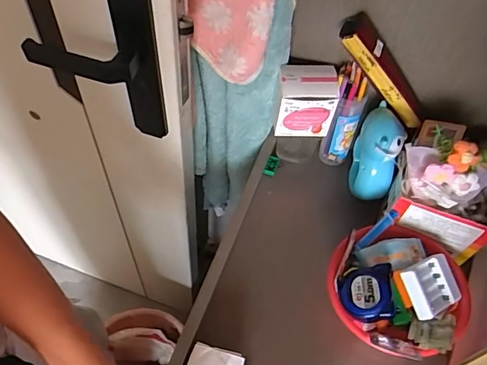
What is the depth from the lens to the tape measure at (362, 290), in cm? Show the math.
Edge pixels: (366, 266), (366, 324)
Actual size across the view ≈ 7.2 cm
Size in pixels = 324 - 266 = 58 px
Focal length ≈ 440 px
Depth = focal length * actual size / size in pixels = 440 * 7.2 / 58 = 54.6 cm
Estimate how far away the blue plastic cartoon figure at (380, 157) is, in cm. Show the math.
Edge pixels: (387, 106), (357, 199)
Actual size across the view ≈ 14.3 cm
Size in pixels = sqrt((387 - 357)^2 + (199 - 106)^2) = 98 px
Depth = focal length * actual size / size in pixels = 440 * 14.3 / 98 = 64.2 cm
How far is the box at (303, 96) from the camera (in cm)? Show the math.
Edge pixels: (307, 65), (307, 137)
Actual size across the view ≈ 10.5 cm
Size in pixels = 137 - 65 = 72 px
Depth = focal length * actual size / size in pixels = 440 * 10.5 / 72 = 64.2 cm
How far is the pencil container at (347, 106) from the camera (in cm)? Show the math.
Edge pixels: (357, 64), (331, 165)
Actual size across the view ≈ 16.0 cm
Size in pixels = sqrt((357 - 331)^2 + (165 - 64)^2) = 104 px
Depth = focal length * actual size / size in pixels = 440 * 16.0 / 104 = 67.7 cm
